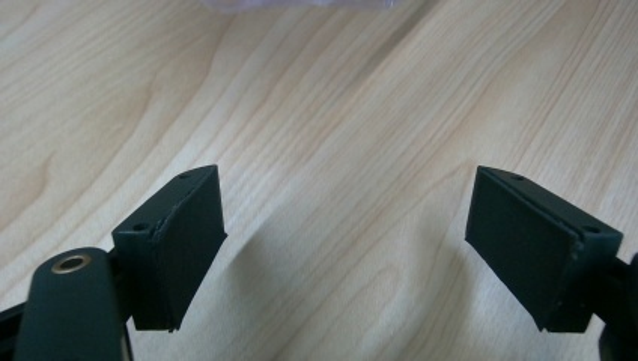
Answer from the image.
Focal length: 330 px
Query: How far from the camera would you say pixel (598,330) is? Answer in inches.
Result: 3.4
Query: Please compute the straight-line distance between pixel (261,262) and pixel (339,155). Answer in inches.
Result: 1.9
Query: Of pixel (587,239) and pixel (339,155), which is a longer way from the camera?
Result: pixel (339,155)
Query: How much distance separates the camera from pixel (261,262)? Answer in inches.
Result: 4.3
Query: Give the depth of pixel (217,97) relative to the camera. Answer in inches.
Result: 5.6
